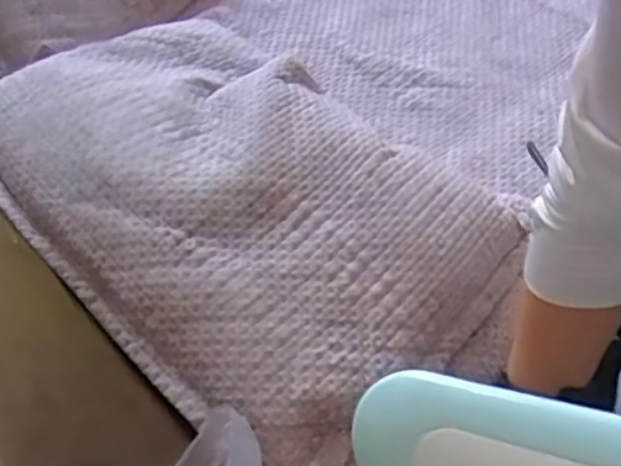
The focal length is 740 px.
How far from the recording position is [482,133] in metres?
0.97

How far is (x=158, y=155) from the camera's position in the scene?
0.79 m

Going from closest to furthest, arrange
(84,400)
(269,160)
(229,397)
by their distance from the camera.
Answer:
(84,400), (229,397), (269,160)

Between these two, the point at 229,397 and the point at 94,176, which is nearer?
the point at 229,397

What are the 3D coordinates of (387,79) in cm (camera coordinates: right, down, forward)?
(10.7, -21.5, 104.8)

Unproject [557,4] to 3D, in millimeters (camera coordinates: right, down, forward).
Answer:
(361, -335, 1105)

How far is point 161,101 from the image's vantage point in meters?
0.86

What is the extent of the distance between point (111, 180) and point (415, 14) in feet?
1.91

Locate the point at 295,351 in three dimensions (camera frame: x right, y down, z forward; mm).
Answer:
(-14, 113, 703)

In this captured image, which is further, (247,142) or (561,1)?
(561,1)

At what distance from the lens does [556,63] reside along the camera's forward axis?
1.03 m

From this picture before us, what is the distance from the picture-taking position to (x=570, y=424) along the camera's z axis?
314mm

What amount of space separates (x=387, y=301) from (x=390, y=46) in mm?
493

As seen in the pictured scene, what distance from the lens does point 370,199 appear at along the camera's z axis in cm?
78.0

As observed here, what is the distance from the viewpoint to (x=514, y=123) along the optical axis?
0.97 metres

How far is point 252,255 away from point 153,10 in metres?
0.55

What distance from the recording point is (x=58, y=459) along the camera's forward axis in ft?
1.42

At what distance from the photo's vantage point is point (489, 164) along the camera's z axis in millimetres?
931

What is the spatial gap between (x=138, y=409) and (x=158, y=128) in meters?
0.33

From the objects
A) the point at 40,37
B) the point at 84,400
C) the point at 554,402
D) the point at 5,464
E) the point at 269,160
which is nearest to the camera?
the point at 554,402

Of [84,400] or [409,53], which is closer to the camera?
[84,400]

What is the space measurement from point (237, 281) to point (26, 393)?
0.28 metres

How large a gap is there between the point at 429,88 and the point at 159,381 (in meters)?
0.56
